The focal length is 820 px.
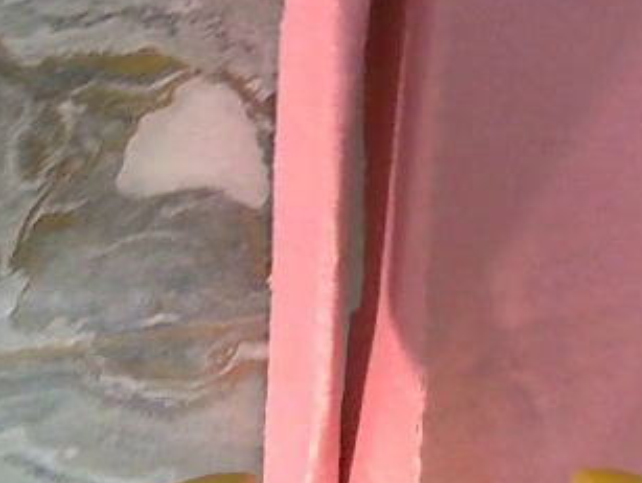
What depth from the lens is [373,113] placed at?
0.098m

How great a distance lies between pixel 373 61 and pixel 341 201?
17mm

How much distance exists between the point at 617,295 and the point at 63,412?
0.269ft

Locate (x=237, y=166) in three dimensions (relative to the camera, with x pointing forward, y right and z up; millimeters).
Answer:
(117, -12, 11)

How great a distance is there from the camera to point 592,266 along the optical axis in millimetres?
108

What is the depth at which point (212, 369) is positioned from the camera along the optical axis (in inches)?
5.20

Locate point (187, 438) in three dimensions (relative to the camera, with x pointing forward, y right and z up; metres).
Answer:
(0.137, -0.021, -0.032)

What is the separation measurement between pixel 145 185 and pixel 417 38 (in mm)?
43

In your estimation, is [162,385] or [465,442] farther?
[162,385]

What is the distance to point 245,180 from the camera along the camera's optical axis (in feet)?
0.389

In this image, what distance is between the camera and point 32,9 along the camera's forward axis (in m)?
0.097

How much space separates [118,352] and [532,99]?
7.0 cm

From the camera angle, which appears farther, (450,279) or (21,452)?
(21,452)

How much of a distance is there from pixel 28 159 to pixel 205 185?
0.92 inches

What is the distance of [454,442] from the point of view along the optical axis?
109 mm

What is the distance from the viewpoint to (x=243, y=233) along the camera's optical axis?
0.123 metres

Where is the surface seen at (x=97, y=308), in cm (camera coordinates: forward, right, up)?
(11.9, -3.1, -0.9)

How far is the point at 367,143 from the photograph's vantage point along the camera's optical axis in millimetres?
99

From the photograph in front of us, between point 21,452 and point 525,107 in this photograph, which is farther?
point 21,452

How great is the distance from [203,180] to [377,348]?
3.4 cm

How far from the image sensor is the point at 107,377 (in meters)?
0.125
